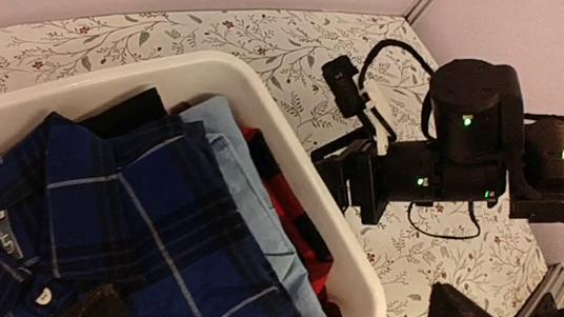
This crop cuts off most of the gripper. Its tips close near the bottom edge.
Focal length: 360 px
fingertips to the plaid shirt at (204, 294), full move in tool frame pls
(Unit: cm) Move the gripper 4.7 cm to the left, 10.7 cm down and 8.6 cm forward.
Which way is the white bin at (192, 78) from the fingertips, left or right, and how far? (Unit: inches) 3.0 in to the left, roughly.
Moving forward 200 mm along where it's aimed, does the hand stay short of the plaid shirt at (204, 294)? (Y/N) N.
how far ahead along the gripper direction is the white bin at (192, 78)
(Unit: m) 0.243 m along the approach axis.
